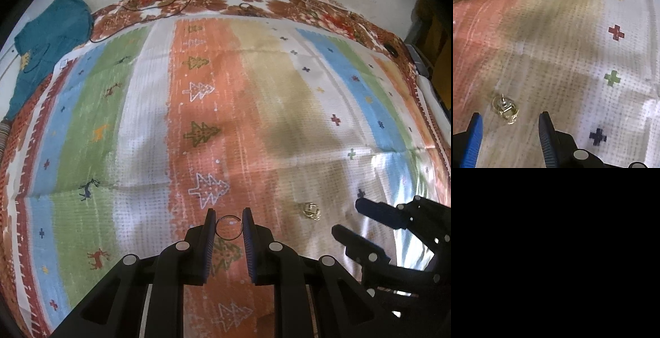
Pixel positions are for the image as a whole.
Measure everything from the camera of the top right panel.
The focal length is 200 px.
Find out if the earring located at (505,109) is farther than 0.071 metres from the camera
yes
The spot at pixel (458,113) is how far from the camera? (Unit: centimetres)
16.1 centimetres
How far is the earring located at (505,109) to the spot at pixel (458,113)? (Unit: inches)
1.7 inches
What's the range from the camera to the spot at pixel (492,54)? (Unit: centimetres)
18.4 centimetres
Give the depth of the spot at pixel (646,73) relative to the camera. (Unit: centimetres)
19.7 centimetres
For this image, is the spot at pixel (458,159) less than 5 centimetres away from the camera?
no
